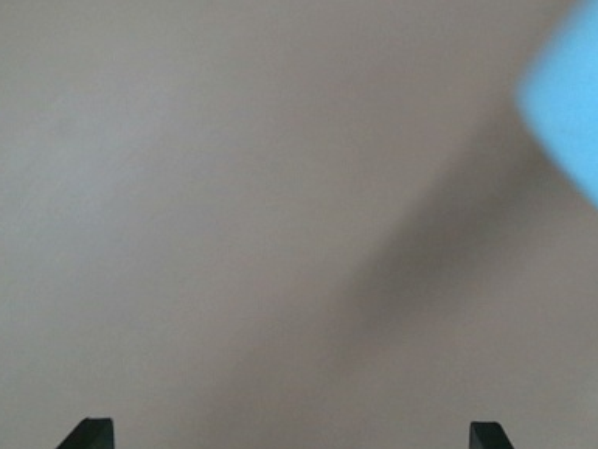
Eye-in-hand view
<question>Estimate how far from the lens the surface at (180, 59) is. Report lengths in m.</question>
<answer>0.570 meters</answer>
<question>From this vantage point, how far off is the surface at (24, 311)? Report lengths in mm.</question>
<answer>541 millimeters</answer>
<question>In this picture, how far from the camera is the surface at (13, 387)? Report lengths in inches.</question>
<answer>21.2 inches</answer>
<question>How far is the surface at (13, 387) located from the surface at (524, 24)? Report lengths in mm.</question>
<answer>628 millimeters</answer>
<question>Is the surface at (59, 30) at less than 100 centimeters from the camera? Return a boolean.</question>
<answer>True</answer>
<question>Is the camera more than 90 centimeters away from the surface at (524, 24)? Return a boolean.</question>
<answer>False</answer>
